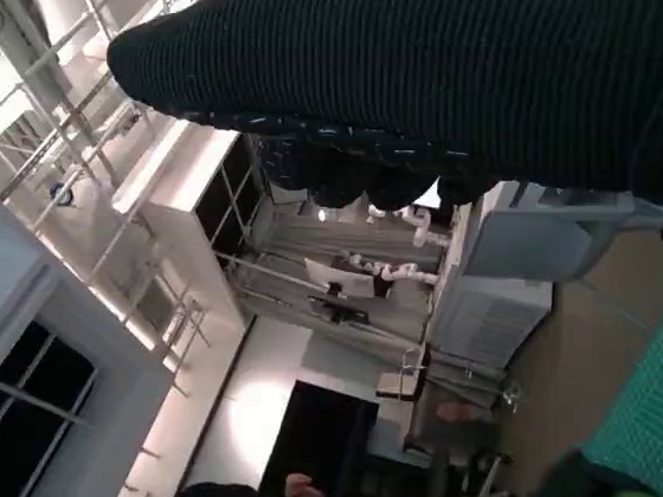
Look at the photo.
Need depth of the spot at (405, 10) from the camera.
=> 0.06 meters
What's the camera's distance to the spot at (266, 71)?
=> 0.07 meters
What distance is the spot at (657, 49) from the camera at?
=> 0.05 meters
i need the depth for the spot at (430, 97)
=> 0.06 meters
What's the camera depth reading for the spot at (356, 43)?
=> 0.06 meters
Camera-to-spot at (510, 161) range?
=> 0.06 meters
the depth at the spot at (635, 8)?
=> 0.05 meters
